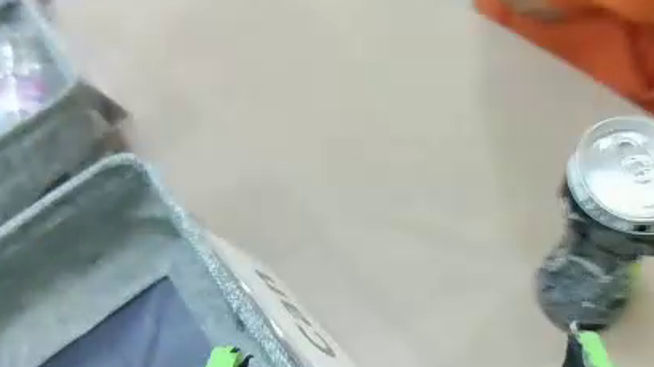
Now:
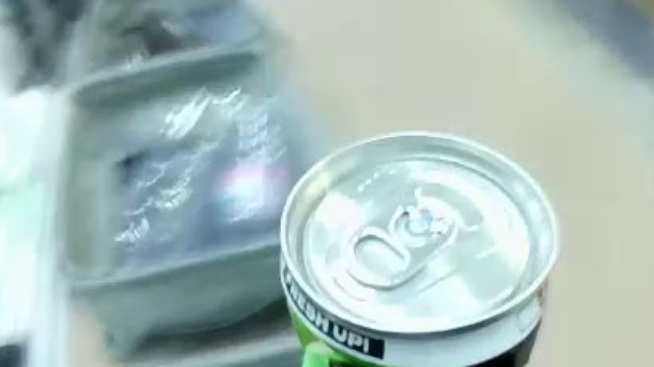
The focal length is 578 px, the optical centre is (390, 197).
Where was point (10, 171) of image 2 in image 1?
out of view
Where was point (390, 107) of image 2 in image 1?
[150, 8]
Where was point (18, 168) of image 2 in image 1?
out of view
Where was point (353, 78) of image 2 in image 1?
out of view
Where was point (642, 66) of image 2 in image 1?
out of view
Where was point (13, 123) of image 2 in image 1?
out of view
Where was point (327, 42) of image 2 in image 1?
out of view
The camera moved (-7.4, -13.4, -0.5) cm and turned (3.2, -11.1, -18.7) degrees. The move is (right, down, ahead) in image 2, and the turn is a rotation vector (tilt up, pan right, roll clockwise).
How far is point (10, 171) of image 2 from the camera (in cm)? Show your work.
Match in image 1: out of view, so can't triangulate
Estimated depth ≈ 78.5 cm
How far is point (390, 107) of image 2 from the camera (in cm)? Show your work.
Match in image 1: (150, 8)
Lens distortion: too large to triangulate
Estimated depth ≈ 63.5 cm
